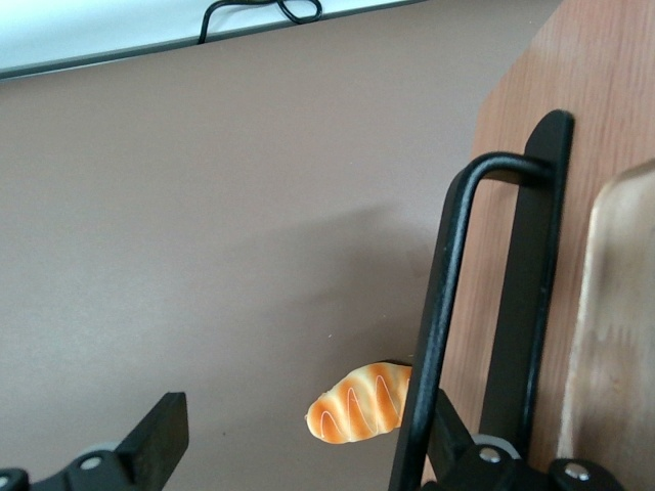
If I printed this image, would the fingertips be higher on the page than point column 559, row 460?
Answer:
Yes.
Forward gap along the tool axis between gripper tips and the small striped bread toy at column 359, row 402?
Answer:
17.0 centimeters.
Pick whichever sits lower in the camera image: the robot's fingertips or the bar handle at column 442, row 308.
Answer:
The robot's fingertips.
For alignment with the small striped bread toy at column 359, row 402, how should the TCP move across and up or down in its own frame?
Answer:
3.9 centimeters right; 11.1 centimeters down.
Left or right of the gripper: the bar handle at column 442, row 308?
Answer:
Right.
